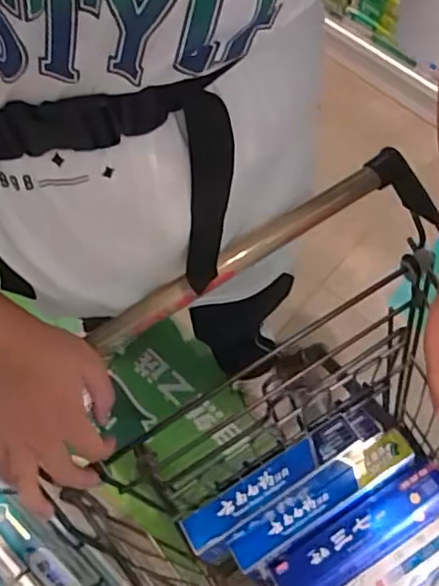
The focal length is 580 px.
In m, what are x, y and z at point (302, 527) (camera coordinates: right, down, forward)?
(0.096, 0.271, 0.678)

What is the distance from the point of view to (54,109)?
0.317 metres

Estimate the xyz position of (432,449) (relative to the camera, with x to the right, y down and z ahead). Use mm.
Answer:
(313, 230, 856)

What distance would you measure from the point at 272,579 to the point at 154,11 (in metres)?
0.620

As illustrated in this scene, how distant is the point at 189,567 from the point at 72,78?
0.748 metres

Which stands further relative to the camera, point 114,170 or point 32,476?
point 32,476

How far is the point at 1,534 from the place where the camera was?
101.1cm

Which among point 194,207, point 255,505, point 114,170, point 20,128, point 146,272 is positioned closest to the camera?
point 20,128

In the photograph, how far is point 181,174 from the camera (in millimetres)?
382

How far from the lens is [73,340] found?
49.4 cm

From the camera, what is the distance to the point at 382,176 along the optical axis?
569 millimetres

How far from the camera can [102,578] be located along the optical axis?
1092mm

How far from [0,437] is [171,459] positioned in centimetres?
91.1

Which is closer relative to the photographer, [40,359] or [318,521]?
[40,359]

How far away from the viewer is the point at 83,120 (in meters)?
0.321

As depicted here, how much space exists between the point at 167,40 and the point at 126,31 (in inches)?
0.77

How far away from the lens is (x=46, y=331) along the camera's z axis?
48.1 cm

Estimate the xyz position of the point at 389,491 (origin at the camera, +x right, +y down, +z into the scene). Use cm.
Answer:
(20.1, 23.4, 68.8)

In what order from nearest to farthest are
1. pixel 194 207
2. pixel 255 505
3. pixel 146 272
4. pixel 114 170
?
pixel 114 170, pixel 194 207, pixel 146 272, pixel 255 505

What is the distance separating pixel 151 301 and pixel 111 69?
0.884 feet

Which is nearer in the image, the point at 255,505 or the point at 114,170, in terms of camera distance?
the point at 114,170

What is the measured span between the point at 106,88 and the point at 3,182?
3.88 inches

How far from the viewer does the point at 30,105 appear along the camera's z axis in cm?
31.6
